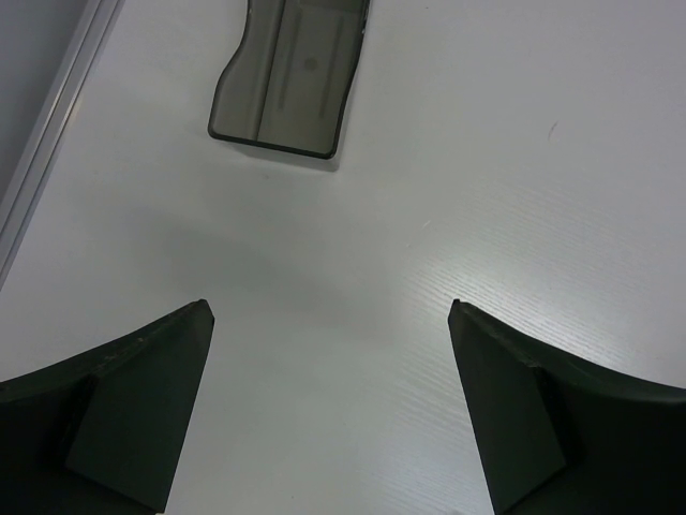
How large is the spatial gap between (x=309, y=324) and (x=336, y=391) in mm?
54

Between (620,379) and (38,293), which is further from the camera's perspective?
(38,293)

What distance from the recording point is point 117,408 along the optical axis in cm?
8.8

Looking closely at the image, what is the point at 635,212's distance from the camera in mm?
301

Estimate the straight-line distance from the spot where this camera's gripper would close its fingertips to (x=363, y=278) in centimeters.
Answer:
16.7

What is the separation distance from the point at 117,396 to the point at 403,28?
31.1 centimetres

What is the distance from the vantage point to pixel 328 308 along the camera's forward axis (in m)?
0.32

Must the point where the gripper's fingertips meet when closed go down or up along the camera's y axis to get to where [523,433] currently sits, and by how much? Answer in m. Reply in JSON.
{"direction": "down", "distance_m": 0.018}

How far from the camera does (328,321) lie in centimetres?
31.7

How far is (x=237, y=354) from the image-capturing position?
321 mm

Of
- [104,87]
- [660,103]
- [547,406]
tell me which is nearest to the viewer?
[547,406]

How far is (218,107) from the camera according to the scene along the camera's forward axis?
1.030 feet

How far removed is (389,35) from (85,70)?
23.8 cm

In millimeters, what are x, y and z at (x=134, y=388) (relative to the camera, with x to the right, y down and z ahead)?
(-49, 30, 95)

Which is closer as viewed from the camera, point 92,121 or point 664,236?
point 664,236

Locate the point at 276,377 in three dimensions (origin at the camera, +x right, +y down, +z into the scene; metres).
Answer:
(-0.054, 0.091, 0.320)

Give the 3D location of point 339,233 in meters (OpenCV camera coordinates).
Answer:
(-0.006, -0.018, 0.315)

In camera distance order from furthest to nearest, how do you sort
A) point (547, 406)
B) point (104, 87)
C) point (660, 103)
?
1. point (104, 87)
2. point (660, 103)
3. point (547, 406)

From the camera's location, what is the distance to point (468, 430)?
31.1cm

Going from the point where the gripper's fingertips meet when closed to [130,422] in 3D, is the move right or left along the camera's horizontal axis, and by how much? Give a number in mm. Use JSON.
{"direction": "left", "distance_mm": 42}

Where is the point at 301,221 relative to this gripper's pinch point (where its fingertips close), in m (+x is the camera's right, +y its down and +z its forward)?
(-0.027, -0.046, 0.168)

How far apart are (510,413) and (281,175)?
259 millimetres

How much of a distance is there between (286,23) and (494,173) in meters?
0.19

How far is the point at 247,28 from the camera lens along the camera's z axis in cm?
31.2

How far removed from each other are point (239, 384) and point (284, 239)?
116 millimetres

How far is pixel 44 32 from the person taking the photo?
33.4cm
